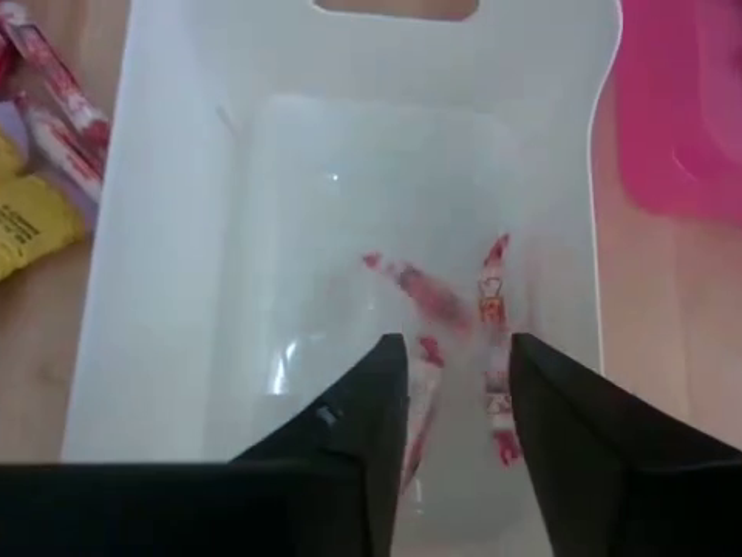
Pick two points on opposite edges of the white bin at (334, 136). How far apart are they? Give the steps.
Actual size ~ 13.8 cm
Edge pixels: (99, 230), (592, 230)
Size in the image = 592 - 99 = 493 px
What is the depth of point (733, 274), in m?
0.227
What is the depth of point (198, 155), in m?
0.177
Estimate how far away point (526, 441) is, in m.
0.094
